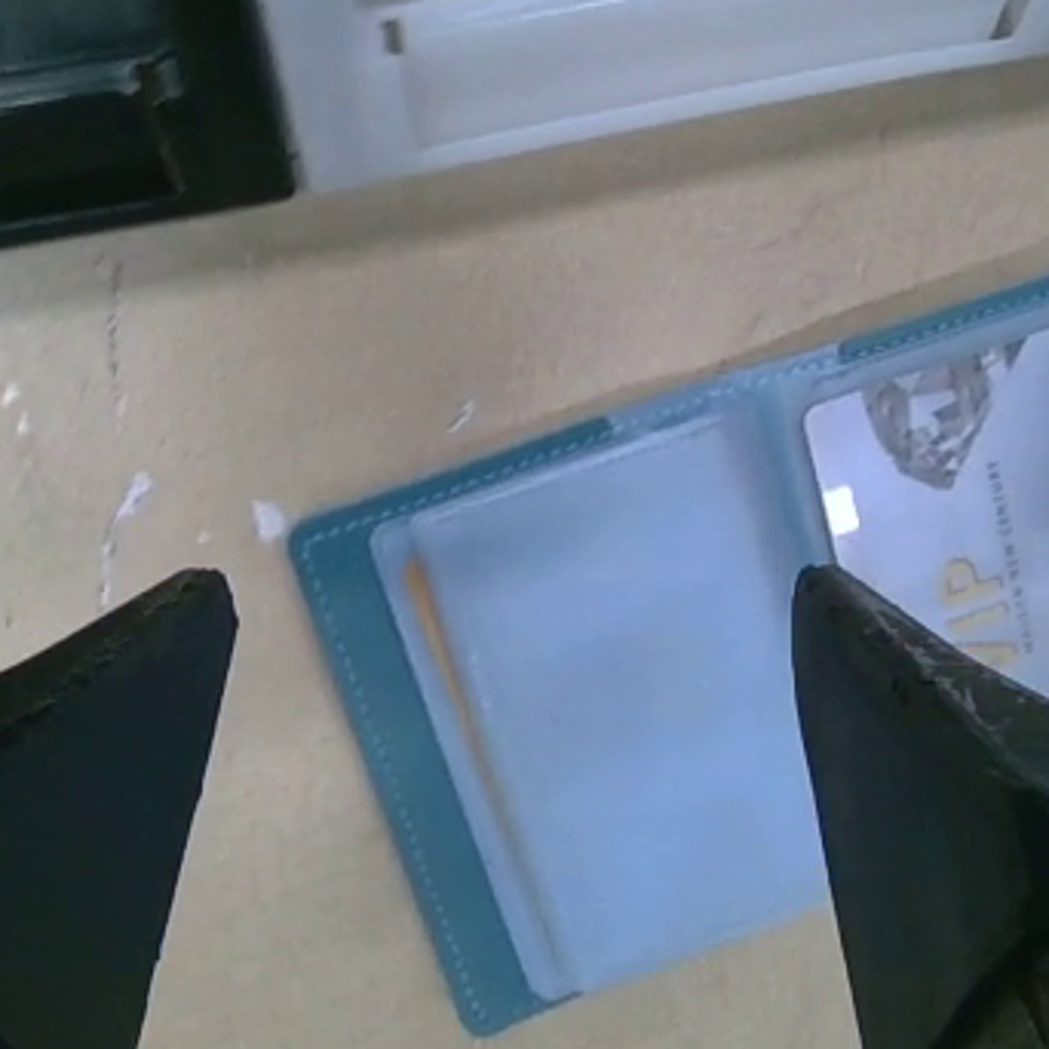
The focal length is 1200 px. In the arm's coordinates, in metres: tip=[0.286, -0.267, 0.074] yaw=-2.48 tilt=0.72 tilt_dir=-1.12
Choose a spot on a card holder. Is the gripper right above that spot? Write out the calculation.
Card holder: pixel (553, 621)
Where the gripper would land: (467, 507)
Offset right in the image ≈ 0.015 m
Offset up in the image ≈ -0.020 m
Image right, in the arm's axes = (cos(yaw), sin(yaw)) = (cos(-2.48), sin(-2.48)) = (-0.789, -0.614)
Image up, in the arm's axes = (-sin(yaw), cos(yaw)) = (0.614, -0.789)
Move = offset right × image right + offset up × image up = 0.015 × (-0.789, -0.614) + (-0.020) × (0.614, -0.789) = (-0.024, 0.007) m
Goal = tip + move = (0.286, -0.267) + (-0.024, 0.007) = (0.262, -0.260) m
Length of the move = √((-0.024)² + 0.007²) = 0.025 m
Lined up (within 0.02 m)? 0.025 ≥ 0.02, so no
